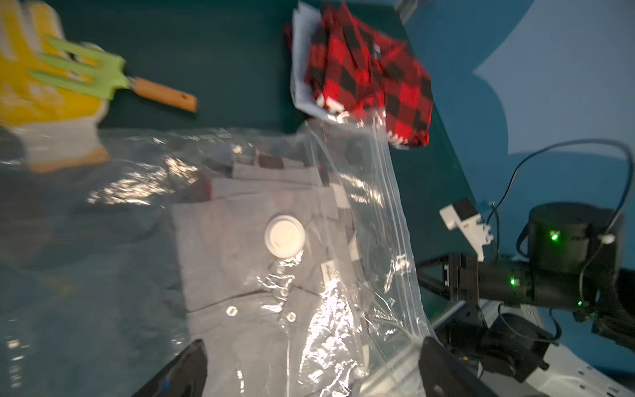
Query: Width of the round white valve seen at <284, 236> please. In cm, please. A rough figure will do. Leave out the unit.
Result: 5
Query: How far does the round white valve seen at <284, 236> lie from the point of view of this shot? In cm, please. A rough figure will do. Leave out the unit.
Result: 29
